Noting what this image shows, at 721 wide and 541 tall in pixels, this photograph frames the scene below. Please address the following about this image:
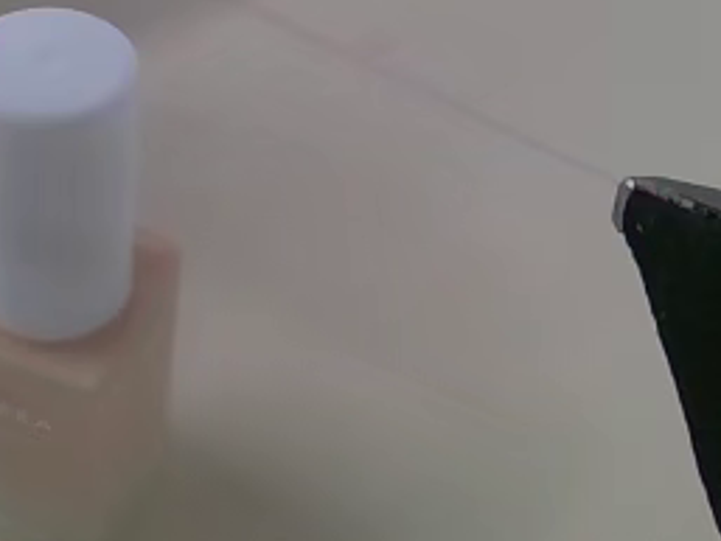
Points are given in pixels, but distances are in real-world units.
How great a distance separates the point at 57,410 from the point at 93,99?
0.053m

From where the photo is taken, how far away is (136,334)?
6.38 inches

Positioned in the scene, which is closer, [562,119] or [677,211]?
[677,211]

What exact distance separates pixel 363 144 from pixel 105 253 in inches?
5.81

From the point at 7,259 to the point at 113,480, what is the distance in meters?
0.056

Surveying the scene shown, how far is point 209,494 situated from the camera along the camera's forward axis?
0.699ft

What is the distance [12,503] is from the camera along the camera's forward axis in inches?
7.48

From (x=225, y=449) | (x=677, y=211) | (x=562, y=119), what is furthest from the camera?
(x=562, y=119)

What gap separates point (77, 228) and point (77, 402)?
3.0 cm

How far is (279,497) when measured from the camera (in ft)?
0.705

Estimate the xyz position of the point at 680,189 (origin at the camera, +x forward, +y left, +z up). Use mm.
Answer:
(104, -28, 8)

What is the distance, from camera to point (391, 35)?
31.6 cm

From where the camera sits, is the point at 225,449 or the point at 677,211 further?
the point at 225,449

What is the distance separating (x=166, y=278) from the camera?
0.169 metres

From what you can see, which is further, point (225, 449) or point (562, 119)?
point (562, 119)

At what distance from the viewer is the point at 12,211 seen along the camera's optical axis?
0.136 m

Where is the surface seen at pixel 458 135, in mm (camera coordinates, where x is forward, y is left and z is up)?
(293, -25, 35)

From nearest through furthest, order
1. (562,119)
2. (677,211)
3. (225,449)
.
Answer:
(677,211) → (225,449) → (562,119)

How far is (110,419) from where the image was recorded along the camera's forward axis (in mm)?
167

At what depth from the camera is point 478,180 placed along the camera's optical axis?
284 mm

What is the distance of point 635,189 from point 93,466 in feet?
0.329

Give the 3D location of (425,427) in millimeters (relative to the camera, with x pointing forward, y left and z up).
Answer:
(229, -12, -30)

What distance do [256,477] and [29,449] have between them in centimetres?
5.6
